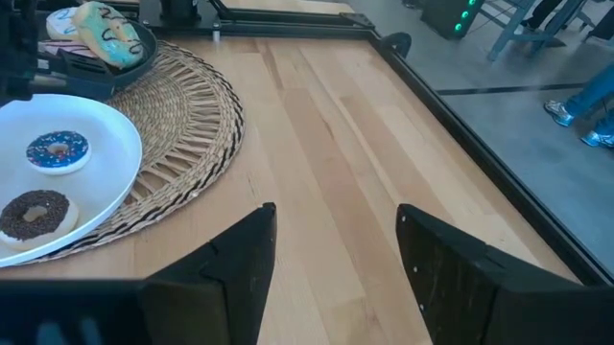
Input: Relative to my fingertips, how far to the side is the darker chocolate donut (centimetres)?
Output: left 22.6 centimeters
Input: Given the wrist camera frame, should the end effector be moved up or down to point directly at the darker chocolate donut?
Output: down
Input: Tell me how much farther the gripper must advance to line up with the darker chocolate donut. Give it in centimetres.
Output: 10.6 centimeters
